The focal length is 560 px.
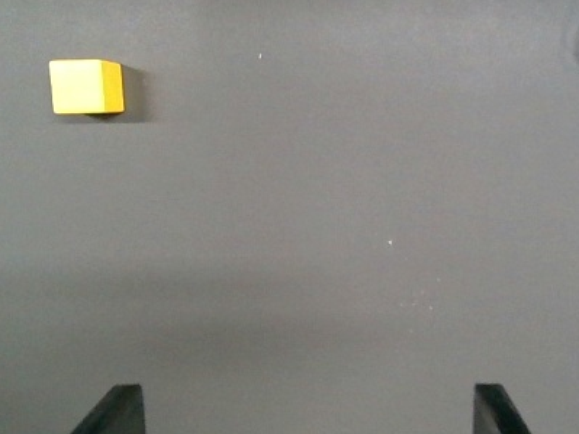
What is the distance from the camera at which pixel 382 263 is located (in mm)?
590

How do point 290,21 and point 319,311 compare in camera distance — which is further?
point 319,311

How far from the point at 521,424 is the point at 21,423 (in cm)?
67.2

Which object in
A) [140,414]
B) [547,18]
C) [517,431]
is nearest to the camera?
[517,431]

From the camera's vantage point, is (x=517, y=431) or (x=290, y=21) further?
(x=290, y=21)

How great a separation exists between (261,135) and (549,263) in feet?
1.081

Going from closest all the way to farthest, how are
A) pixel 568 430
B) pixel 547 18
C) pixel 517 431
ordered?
pixel 517 431
pixel 547 18
pixel 568 430

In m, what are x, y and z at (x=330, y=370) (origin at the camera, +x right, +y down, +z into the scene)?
(0.045, 0.168, 0.617)

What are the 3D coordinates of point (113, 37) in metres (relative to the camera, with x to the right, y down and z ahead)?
(-0.175, -0.181, 0.573)

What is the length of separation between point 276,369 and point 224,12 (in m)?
0.379

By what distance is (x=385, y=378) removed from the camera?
613 millimetres

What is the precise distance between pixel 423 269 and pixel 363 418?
0.183 metres

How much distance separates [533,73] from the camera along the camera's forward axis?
1.770 ft

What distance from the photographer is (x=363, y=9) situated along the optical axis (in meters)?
0.544

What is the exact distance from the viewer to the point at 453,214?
57.3cm

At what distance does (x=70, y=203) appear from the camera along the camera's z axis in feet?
2.001

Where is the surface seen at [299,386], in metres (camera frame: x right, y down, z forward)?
(0.012, 0.187, 0.624)

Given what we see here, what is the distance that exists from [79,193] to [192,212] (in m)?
0.121

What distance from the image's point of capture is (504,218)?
1.866 feet

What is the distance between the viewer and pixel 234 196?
59.1cm

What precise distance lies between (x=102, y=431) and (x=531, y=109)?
0.528 metres

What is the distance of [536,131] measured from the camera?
549mm

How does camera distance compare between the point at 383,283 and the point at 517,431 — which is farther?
the point at 383,283
